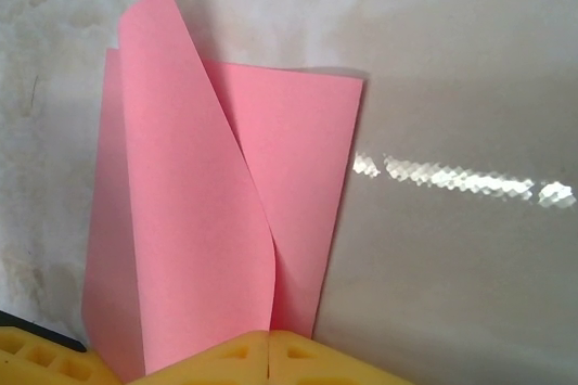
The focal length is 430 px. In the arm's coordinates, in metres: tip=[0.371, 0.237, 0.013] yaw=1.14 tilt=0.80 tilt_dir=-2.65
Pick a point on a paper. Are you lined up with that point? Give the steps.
Paper: at (238, 149)
Where the gripper would land, going straight down: (281, 347)
Error right in the picture ≈ -0.009 m
Error up in the picture ≈ 0.045 m
Picture right, in the arm's axes = (cos(yaw), sin(yaw)) = (cos(1.14), sin(1.14)) = (0.418, 0.909)
Picture up, in the arm's axes = (-sin(yaw), cos(yaw)) = (-0.909, 0.418)
Move = error right * picture right + error up * picture up = -0.009 * (0.418, 0.909) + 0.045 * (-0.909, 0.418) = (-0.045, 0.011) m
Target = tip + move = (0.371, 0.237) + (-0.045, 0.011) = (0.326, 0.248) m
Length of the move = sqrt((-0.045)^2 + 0.011^2) = 0.046 m
Lined up (within 0.02 m)? 0.046 >= 0.02, so no
